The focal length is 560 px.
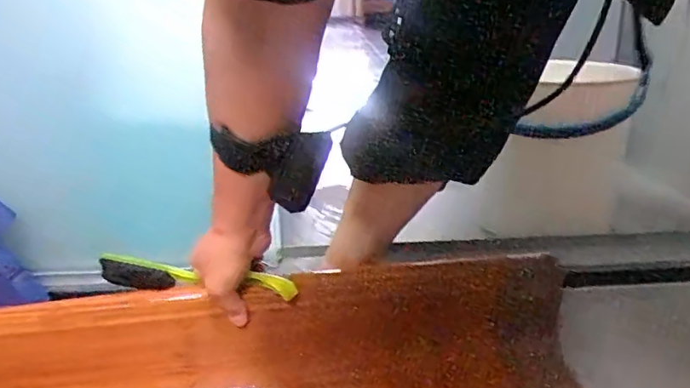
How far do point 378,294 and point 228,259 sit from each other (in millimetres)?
188

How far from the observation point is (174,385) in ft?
1.96

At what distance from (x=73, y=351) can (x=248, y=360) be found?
17.8 cm

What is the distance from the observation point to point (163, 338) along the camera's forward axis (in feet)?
1.93

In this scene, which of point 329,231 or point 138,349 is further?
point 329,231

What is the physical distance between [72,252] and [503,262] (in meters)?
0.64

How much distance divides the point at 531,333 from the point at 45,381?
0.51 meters

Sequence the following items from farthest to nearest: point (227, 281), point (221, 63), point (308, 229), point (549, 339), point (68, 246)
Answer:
point (308, 229) > point (68, 246) > point (549, 339) > point (227, 281) > point (221, 63)

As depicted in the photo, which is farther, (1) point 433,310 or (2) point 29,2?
(1) point 433,310

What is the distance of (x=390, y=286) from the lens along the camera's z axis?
634 millimetres

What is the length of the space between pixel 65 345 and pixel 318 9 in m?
0.42

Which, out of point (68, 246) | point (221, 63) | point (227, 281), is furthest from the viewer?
point (68, 246)

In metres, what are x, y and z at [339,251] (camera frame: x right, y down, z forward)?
(-0.006, 0.067, 0.655)

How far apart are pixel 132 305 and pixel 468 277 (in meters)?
0.37

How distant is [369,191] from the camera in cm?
65.8

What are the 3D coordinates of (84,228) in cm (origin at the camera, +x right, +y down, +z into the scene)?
(-41.3, 5.5, 88.9)

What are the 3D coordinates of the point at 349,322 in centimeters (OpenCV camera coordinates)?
(0.5, 14.2, 61.4)

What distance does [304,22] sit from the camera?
439 millimetres

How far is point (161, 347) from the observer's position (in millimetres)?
590

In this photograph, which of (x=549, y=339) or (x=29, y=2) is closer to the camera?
(x=29, y=2)

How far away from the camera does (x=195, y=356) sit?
1.975 ft

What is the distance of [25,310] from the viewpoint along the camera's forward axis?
0.57 metres

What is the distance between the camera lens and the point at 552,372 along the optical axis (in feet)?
1.92
